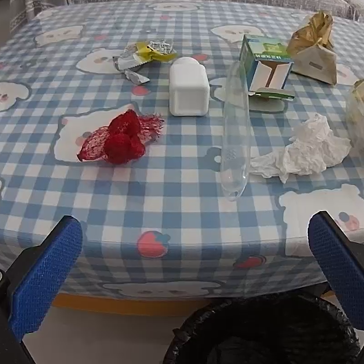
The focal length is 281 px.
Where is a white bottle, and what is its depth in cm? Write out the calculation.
Pixel: (189, 89)
Opposite edges: (168, 86), (210, 86)
Apparent size = 210 - 168 = 42 px
Physical size ≈ 4.1 cm
Distance from the camera = focal length · physical size / apparent size = 281 · 4.1 / 42 = 27.4 cm
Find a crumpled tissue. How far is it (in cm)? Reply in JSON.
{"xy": [307, 150], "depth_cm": 23.4}
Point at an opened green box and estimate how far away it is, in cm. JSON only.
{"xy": [266, 66], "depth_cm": 31.1}
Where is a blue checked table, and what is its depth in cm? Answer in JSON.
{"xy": [152, 203], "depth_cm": 22.1}
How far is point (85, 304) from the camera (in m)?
0.404
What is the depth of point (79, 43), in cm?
43.2
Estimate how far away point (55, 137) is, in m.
0.269
